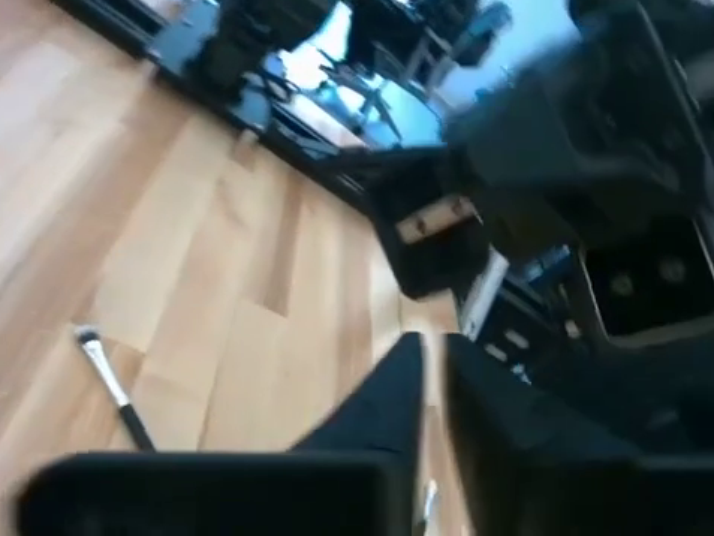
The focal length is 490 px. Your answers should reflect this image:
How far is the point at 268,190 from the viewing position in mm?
487

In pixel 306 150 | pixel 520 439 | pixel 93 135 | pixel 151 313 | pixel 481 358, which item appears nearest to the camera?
pixel 520 439

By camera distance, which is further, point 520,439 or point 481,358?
point 481,358

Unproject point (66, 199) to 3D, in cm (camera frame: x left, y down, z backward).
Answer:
(18.8, -4.4, -32.8)

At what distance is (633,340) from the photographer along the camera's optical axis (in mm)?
165

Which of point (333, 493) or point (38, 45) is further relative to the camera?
point (38, 45)

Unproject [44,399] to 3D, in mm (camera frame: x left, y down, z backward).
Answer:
(154, 65, -248)

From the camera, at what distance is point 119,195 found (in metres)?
0.36

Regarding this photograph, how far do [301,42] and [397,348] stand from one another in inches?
17.52

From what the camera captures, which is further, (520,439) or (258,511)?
(520,439)

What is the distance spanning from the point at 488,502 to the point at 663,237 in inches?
4.99

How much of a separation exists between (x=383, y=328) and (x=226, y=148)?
0.23 meters

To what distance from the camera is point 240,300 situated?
0.38 metres

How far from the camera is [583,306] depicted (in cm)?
17.5

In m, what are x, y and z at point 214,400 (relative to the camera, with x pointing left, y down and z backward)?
(0.088, 0.083, -0.309)

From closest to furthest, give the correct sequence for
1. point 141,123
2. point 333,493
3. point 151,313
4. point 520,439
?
point 333,493 < point 520,439 < point 151,313 < point 141,123

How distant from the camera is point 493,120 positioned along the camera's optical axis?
0.434 ft

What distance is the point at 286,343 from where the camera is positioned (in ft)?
1.25

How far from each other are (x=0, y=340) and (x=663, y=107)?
0.986 ft

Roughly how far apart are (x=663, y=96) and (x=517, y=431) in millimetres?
111

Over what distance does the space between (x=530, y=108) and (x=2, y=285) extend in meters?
0.28

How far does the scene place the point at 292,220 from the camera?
48.4 centimetres

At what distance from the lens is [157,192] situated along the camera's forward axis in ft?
1.27
